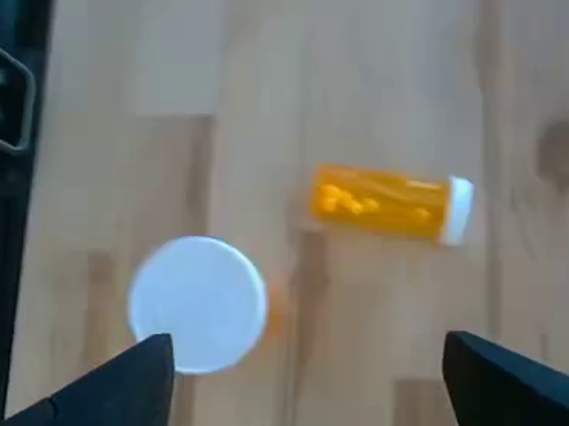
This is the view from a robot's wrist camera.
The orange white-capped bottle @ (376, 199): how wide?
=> 2.6 cm
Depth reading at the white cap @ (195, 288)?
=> 16.1 cm
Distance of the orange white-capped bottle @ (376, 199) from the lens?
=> 21.4 cm
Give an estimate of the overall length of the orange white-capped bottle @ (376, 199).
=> 6.6 cm
